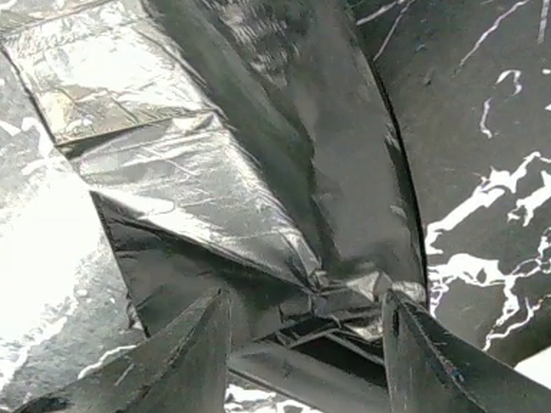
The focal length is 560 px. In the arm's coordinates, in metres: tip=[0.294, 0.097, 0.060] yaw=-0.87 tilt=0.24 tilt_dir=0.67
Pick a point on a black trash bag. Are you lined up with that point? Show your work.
Black trash bag: pixel (171, 20)
Spot straight below the gripper: (308, 257)
Gap right in the picture ≈ -0.032 m
Gap up in the picture ≈ 0.066 m
Picture right, in the arm's axes = (cos(yaw), sin(yaw)) = (cos(-0.87), sin(-0.87)) = (0.645, -0.764)
Picture up, in the arm's axes = (-sin(yaw), cos(yaw)) = (0.764, 0.645)
Move = gap right × picture right + gap up × picture up = -0.032 × (0.645, -0.764) + 0.066 × (0.764, 0.645) = (0.030, 0.067) m
Goal = tip + move = (0.294, 0.097) + (0.030, 0.067) = (0.324, 0.164) m
Length of the move = √(0.030² + 0.067²) = 0.073 m
Lined up (within 0.02 m)? 0.073 ≥ 0.02, so no
